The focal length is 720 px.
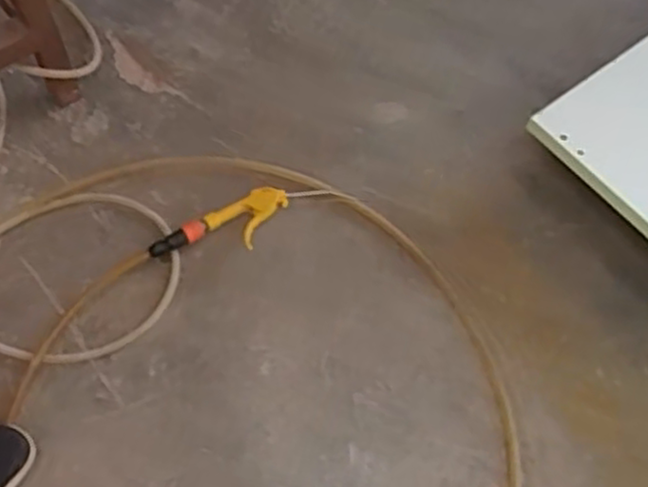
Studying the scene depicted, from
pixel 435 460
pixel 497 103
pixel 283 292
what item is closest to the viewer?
pixel 435 460

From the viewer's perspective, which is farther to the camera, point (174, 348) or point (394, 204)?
point (394, 204)

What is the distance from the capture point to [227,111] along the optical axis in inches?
45.51

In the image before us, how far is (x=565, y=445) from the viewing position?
3.025ft

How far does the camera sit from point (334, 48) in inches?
48.28

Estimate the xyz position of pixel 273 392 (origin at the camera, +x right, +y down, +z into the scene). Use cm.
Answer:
(-6.6, 19.4, 94.4)

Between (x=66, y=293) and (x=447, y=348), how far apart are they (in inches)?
20.78

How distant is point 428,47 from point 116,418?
788 millimetres

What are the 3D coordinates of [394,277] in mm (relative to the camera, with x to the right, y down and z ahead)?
(101, 48, 1029)

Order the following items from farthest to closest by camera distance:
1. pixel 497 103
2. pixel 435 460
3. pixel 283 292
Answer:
1. pixel 497 103
2. pixel 283 292
3. pixel 435 460

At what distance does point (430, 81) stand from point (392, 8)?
0.159 meters

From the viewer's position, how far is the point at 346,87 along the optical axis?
1195 millimetres

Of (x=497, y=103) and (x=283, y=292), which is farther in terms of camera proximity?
(x=497, y=103)

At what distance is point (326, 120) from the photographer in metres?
1.166

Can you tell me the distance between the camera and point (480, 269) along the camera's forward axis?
103.1 cm

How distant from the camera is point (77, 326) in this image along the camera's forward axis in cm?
97.4

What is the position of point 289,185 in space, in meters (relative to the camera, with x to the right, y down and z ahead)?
(-0.052, -0.088, 1.085)

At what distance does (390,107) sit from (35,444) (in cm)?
72.6

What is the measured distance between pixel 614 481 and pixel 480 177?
47.6 centimetres

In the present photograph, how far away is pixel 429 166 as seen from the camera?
114.2 cm

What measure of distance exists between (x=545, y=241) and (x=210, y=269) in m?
0.486

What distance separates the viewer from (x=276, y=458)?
90.1cm
